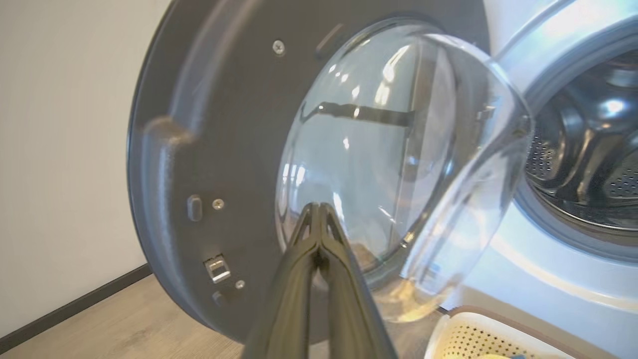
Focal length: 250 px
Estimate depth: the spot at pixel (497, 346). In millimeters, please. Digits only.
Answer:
454
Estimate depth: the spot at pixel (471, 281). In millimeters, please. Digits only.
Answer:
517
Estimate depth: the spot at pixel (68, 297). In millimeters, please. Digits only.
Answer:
692
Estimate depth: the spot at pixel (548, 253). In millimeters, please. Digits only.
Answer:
405
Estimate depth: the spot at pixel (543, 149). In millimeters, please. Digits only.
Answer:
360
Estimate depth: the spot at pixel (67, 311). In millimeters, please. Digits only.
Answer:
667
